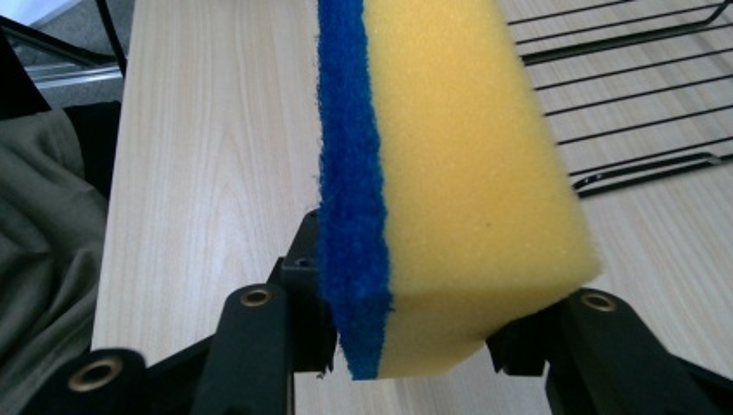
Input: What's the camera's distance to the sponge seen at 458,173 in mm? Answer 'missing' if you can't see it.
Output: 53
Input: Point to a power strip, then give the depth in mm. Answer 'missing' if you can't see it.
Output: missing
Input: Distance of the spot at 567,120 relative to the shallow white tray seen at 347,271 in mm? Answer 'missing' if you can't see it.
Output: missing
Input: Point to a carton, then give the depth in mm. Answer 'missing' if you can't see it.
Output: missing
